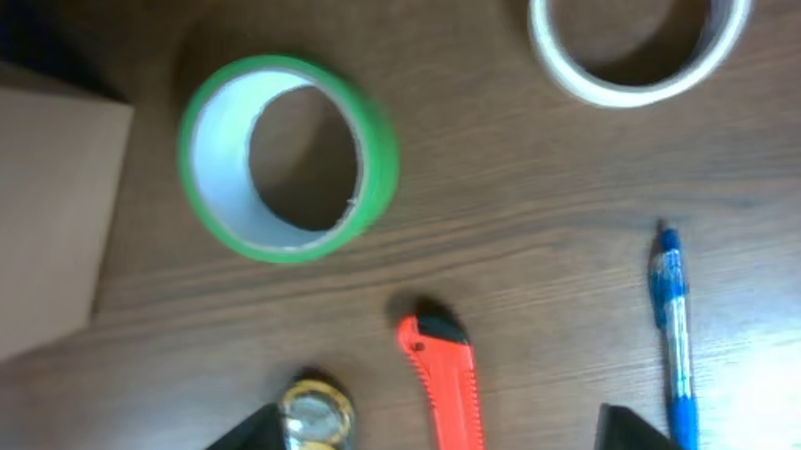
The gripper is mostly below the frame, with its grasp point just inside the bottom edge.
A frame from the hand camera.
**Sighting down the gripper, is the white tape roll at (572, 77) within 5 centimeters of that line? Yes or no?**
No.

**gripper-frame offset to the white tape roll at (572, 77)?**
You'd move 54 millimeters to the right, 44 millimeters up and 164 millimeters forward.

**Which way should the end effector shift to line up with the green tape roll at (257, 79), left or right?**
Left, as far as I can tell.

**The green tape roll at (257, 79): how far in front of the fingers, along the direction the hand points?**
Looks like 161 millimeters.

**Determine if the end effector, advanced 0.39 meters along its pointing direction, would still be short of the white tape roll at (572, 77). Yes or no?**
No.

